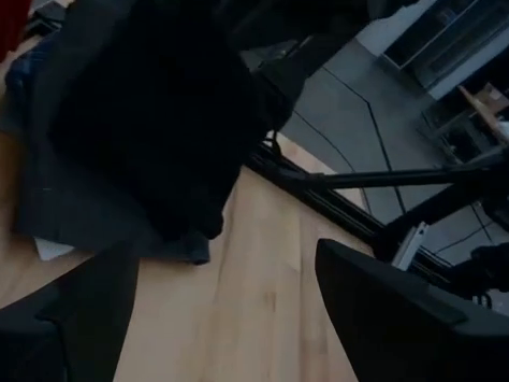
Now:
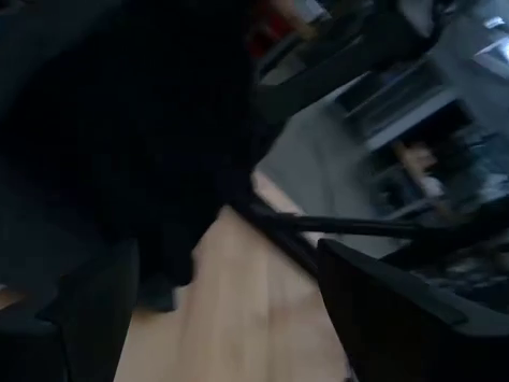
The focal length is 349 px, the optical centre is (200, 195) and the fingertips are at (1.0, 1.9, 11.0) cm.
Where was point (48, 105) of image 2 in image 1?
[87, 108]
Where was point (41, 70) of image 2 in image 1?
[77, 81]
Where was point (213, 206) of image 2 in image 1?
[231, 171]
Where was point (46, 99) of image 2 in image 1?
[84, 103]
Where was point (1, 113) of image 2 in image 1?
[54, 119]
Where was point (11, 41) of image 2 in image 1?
[53, 63]
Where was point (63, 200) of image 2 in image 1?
[110, 179]
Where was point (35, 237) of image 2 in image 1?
[93, 209]
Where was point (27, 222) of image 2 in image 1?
[85, 198]
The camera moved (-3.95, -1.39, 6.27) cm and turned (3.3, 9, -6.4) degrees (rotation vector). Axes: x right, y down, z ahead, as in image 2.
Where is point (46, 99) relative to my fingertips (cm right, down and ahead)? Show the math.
Match in image 1: (84, 103)
Lens distortion: small
With the camera's turn undone = (84, 103) rotated by (-3.3, -9, 6.4) degrees = (32, 103)
Parallax in x = 32 - 46 = -14 px
Pixels from centre = 32 - 200 = -168 px
Depth = (focal length * move right - pixels from centre * move ahead) / parallax = (349 * (-3.95) - (-168) * 6.27) / (-14) = (-1378.55 - (-1053.36)) / (-14) = -325.19 / (-14) = 23.2 cm
Right of the camera = (x - centre x) * depth / focal length = (46 - 200) * 23.2 / 349 = -10.2 cm
Down from the camera = (y - centre y) * depth / focal length = (99 - 195) * 23.2 / 349 = -6.4 cm
Offset = (right, down, depth) - fingertips = (-10.2, -6.4, 23.2) - (1.0, 1.9, 11.0) = (-11.2, -8.3, 12.2) cm
If I closed now, would that point be between the fingertips? no
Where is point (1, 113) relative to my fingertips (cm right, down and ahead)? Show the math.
Match in image 1: (54, 119)
Lens distortion: small
With the camera's turn undone = (54, 119) rotated by (-3.3, -9, 6.4) degrees = (-4, 115)
Parallax in x = -4 - 1 = -5 px, too small to triangulate
Depth by eye ≈ 24.2 cm
Right of the camera ≈ -13.9 cm
Down from the camera ≈ -5.8 cm
Offset = (right, down, depth) - fingertips = (-13.9, -5.8, 24.2) - (1.0, 1.9, 11.0) = (-14.9, -7.7, 13.2) cm
If I closed now, would that point be between the fingertips? no
